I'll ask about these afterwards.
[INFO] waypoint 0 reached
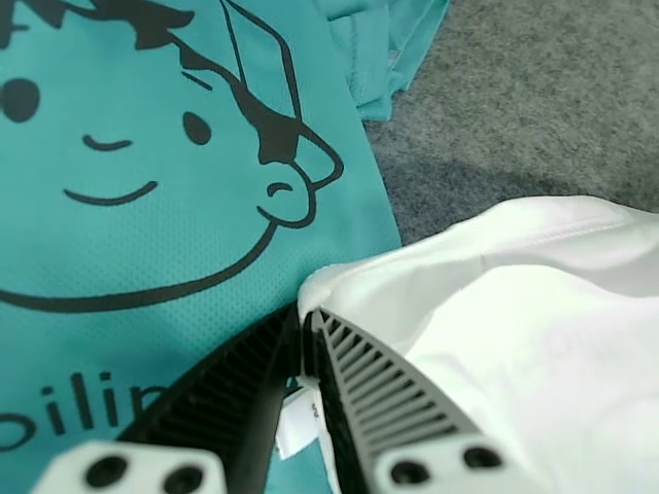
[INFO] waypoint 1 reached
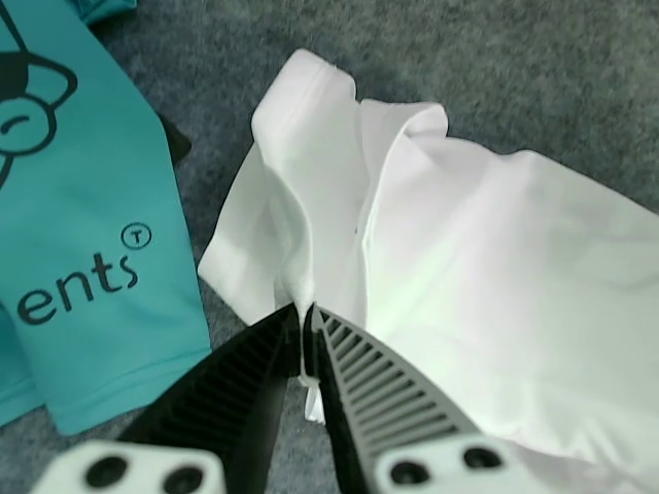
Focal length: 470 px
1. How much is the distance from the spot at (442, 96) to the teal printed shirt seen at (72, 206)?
Approximately 16.1 centimeters.
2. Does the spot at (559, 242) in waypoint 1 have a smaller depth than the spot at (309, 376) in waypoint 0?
No.
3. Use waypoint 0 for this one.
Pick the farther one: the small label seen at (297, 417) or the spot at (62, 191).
The small label seen at (297, 417).
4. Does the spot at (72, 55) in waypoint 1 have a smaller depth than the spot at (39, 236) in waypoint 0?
No.
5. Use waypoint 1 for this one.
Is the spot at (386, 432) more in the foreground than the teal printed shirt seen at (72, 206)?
Yes.
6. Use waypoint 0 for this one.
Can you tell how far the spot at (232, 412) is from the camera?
Approximately 9.1 centimeters.
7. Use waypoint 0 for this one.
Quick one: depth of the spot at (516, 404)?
Approximately 15.8 centimeters.
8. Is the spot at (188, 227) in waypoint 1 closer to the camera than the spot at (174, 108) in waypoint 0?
No.
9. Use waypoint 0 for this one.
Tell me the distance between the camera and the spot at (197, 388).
Approximately 9.5 centimeters.
